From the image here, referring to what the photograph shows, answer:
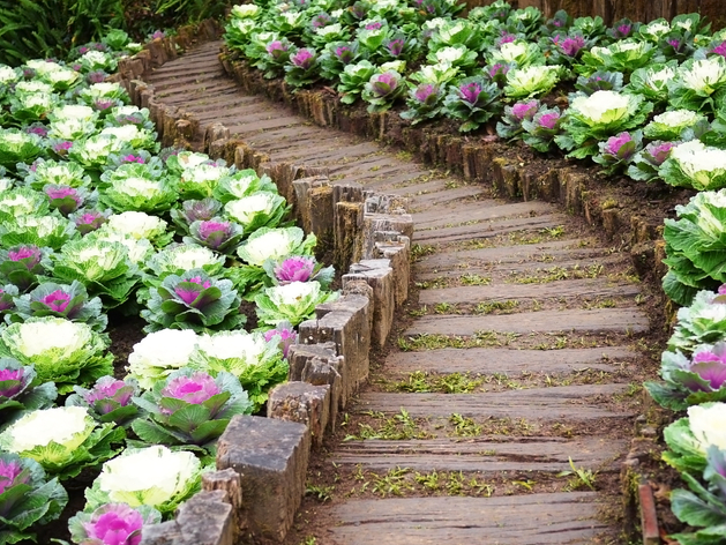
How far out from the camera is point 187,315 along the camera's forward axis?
4.09 metres

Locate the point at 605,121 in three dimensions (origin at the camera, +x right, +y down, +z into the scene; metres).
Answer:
(1.05, -0.65, 4.66)

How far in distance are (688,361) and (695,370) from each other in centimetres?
12

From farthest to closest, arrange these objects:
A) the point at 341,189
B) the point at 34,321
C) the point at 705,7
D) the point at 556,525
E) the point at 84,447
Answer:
the point at 705,7 > the point at 341,189 > the point at 34,321 > the point at 84,447 > the point at 556,525

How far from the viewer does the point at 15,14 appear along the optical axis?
10.6 metres

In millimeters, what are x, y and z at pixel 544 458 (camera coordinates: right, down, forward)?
(507, 522, 2977)

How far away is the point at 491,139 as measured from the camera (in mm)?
5447

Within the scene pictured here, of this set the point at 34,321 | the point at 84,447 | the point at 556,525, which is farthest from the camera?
the point at 34,321

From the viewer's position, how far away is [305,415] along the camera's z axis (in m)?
3.01

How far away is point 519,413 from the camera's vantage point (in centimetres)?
323

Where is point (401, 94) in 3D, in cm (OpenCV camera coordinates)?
(22, -104, 637)

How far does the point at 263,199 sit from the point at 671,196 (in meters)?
1.84

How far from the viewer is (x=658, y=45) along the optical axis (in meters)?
5.66

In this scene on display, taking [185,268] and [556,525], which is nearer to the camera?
[556,525]

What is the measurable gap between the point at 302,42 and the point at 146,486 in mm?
5907

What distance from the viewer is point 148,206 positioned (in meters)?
5.47

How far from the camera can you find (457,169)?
18.2 feet

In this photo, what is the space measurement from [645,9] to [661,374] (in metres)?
4.44

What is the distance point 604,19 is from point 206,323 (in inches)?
158

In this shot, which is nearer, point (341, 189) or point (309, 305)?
point (309, 305)

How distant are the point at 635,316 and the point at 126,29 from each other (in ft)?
26.4

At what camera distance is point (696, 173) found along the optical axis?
374 cm

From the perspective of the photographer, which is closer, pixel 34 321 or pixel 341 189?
pixel 34 321
